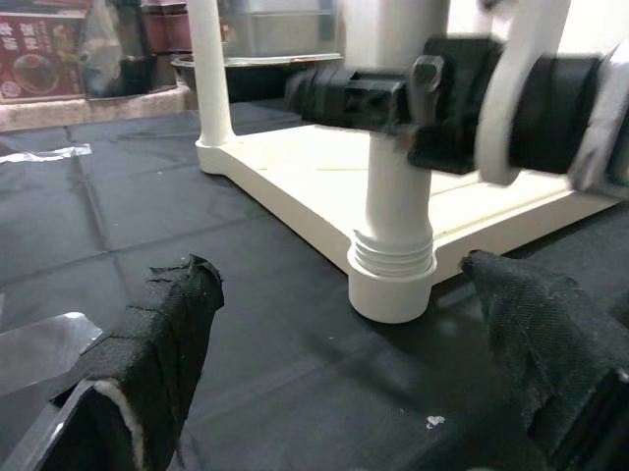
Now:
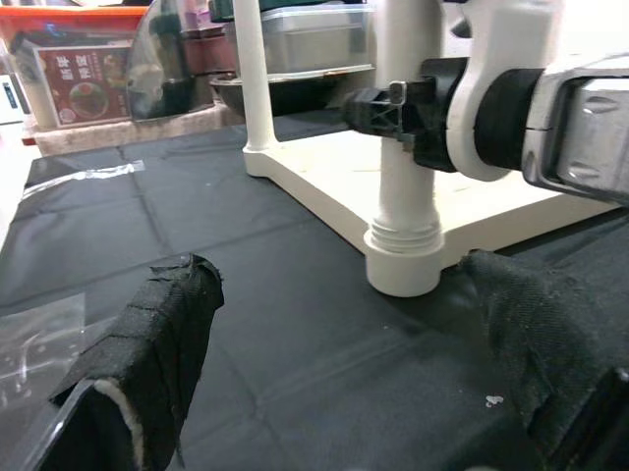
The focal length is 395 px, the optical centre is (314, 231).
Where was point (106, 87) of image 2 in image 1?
[56, 61]
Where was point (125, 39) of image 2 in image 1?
[78, 9]
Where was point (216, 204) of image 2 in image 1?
[165, 196]
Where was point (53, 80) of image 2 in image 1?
out of view
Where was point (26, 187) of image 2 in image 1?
out of view
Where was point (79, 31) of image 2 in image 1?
out of view
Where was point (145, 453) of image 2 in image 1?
on the gripper
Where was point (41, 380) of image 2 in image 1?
out of view
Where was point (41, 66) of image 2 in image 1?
out of view
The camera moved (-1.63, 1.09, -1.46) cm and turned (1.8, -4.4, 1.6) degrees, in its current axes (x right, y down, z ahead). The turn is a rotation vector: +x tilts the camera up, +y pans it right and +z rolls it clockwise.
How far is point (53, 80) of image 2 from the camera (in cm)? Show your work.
Match in image 1: out of view, so can't triangulate
Estimated depth: about 100.2 cm
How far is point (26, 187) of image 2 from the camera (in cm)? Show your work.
Match in image 1: out of view, so can't triangulate
Estimated depth: about 57.9 cm
